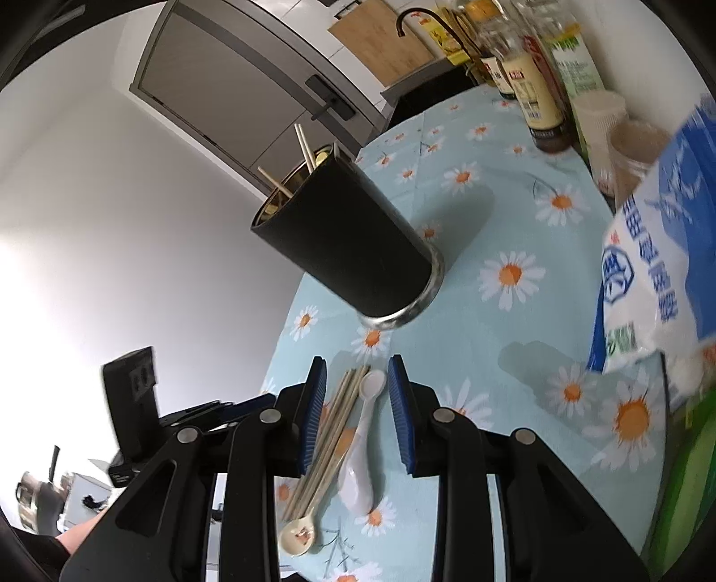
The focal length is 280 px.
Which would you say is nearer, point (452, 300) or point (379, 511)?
point (379, 511)

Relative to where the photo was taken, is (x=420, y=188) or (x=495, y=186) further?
(x=420, y=188)

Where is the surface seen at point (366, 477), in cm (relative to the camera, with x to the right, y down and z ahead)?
(0.9, 14.4, 18.6)

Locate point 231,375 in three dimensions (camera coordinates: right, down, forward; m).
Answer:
(-0.677, 0.430, 1.361)

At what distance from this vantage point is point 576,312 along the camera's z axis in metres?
0.153

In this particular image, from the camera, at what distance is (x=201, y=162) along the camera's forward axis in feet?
4.480

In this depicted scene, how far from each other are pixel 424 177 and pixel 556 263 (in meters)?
0.271

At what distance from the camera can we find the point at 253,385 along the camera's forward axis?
144.4cm

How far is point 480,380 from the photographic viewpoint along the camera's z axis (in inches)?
7.33

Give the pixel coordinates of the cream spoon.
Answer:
[297, 535]

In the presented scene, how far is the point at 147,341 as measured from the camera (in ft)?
3.475

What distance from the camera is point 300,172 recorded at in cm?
25.9

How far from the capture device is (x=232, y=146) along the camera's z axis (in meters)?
1.339

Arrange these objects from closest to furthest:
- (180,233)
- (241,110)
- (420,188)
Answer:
(420,188), (241,110), (180,233)

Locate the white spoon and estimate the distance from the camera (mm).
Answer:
[365,430], 220 mm

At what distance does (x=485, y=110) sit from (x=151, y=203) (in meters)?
1.556

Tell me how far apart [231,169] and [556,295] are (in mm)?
1788

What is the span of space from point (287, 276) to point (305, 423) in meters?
1.739

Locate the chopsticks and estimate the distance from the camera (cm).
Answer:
[331,430], 25.6 cm

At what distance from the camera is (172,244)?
4.001ft
